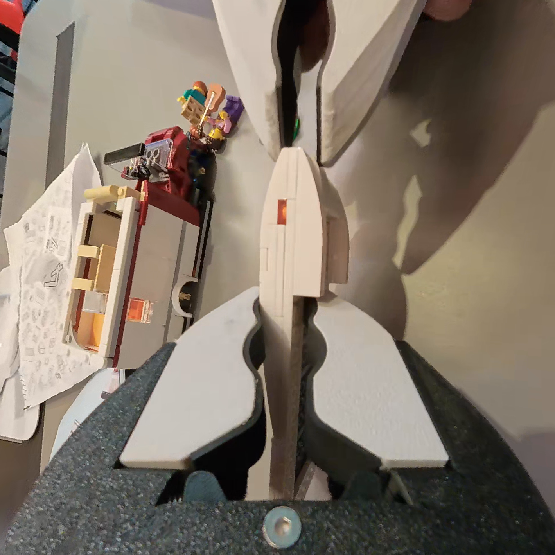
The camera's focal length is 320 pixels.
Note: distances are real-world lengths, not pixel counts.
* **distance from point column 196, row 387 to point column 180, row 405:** 0.006 meters
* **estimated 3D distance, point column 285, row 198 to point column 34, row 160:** 0.534 meters
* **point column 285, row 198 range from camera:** 0.110 meters
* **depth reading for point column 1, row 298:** 0.438 meters
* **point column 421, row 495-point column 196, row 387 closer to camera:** point column 421, row 495
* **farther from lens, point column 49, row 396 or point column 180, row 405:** point column 49, row 396
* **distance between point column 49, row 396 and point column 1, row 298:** 0.193 meters
